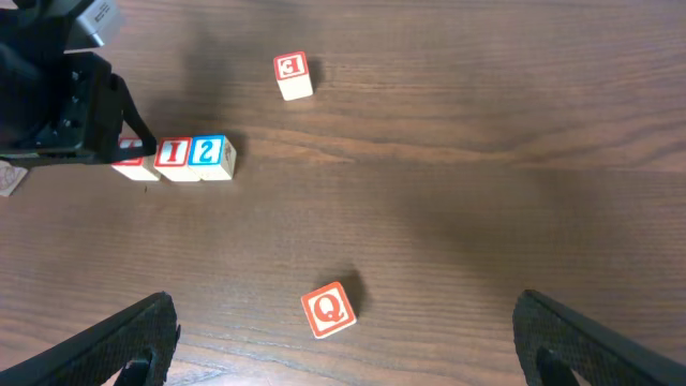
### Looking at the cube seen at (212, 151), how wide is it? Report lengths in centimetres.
3.8 centimetres.

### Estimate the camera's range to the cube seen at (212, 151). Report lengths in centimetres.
29.8 centimetres.

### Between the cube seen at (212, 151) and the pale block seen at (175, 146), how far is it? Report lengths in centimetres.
3.6 centimetres.

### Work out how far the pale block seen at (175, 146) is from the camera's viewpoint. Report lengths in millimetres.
304 millimetres.

